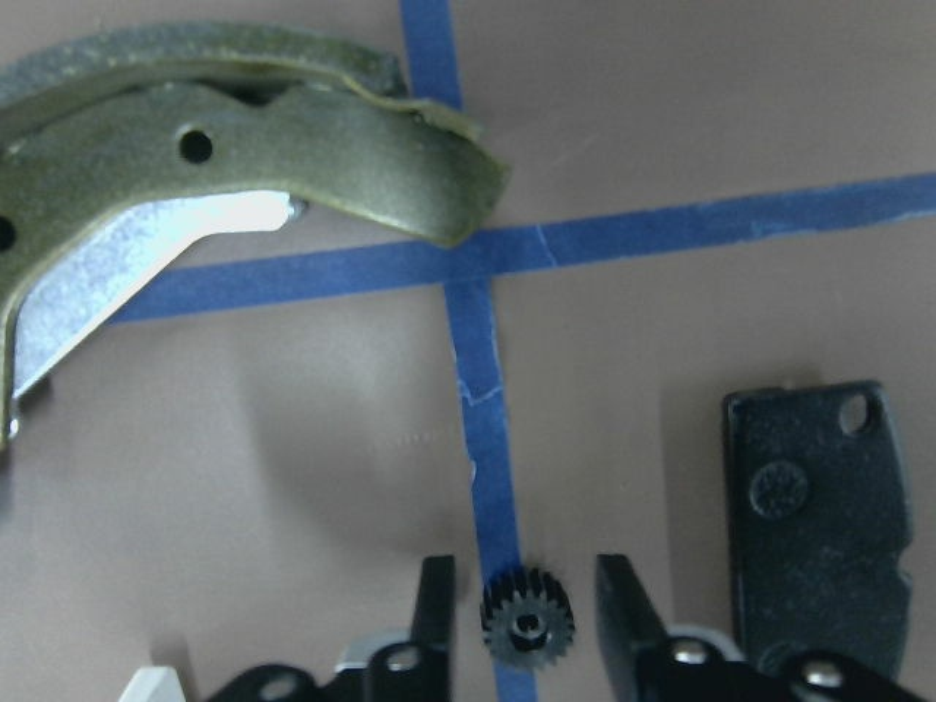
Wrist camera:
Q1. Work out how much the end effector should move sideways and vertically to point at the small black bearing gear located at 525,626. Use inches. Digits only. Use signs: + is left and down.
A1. 0.0, 0.2

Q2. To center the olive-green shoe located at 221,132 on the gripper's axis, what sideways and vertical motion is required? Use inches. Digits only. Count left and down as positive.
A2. 2.3, -4.0

